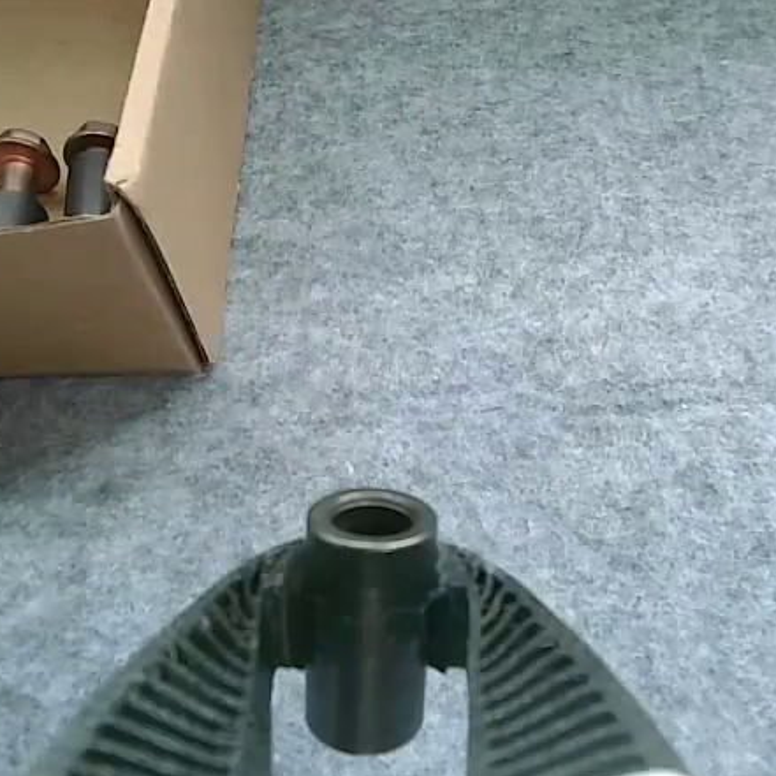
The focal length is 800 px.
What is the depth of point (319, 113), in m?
0.248
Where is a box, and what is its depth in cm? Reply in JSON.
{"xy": [65, 312], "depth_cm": 17.3}
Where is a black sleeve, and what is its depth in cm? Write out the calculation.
Location: (366, 648)
Endpoints: (285, 620), (425, 623)
Size in pixels = sqrt((425 - 285)**2 + (623 - 620)**2) = 140 px
Physical size ~ 1.9 cm
Depth = focal length * physical size / size in pixels = 800 * 1.9 / 140 = 10.9 cm
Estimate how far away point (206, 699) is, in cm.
8.9
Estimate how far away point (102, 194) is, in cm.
20.8
